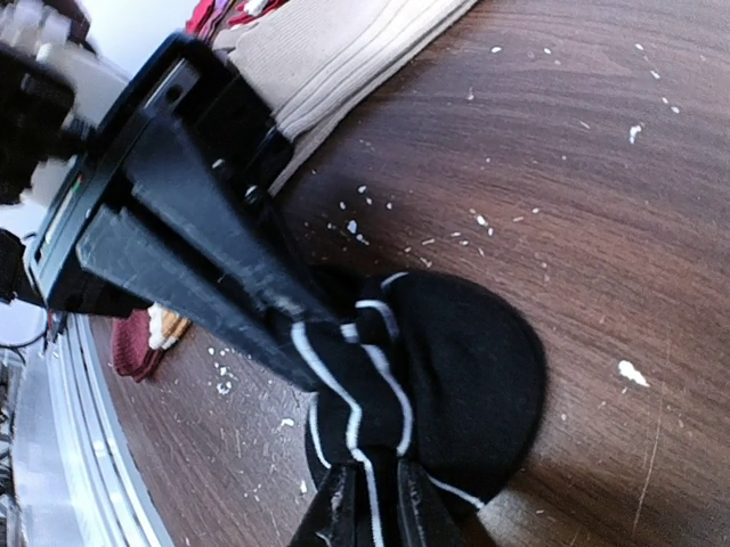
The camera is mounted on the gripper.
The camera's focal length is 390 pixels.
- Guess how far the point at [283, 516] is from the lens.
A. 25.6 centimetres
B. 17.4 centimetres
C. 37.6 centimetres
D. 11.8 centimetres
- D
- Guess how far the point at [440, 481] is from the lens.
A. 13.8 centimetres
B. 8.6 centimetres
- B
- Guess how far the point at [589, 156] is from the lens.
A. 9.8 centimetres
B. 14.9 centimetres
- A
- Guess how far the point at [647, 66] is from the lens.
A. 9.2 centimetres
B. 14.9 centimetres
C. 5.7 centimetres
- A
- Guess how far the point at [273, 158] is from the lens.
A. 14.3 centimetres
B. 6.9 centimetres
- A
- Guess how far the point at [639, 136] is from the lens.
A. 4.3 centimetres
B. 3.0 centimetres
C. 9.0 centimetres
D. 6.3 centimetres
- C
